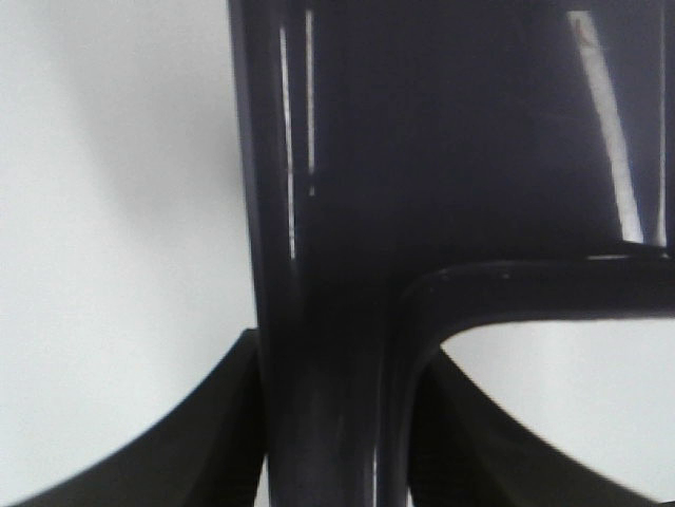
depth of the point at (x=571, y=292): 17.1 centimeters
depth of the point at (x=154, y=232): 17.2 centimeters
depth of the point at (x=559, y=485): 6.4 centimeters
depth of the point at (x=285, y=225): 16.2 centimeters
depth of the point at (x=473, y=480): 6.7 centimeters
depth of the point at (x=359, y=141): 15.2 centimeters
the point at (x=186, y=281) camera depth: 18.0 centimeters
Distance (the point at (x=359, y=141), the point at (x=154, y=232)): 7.5 centimeters
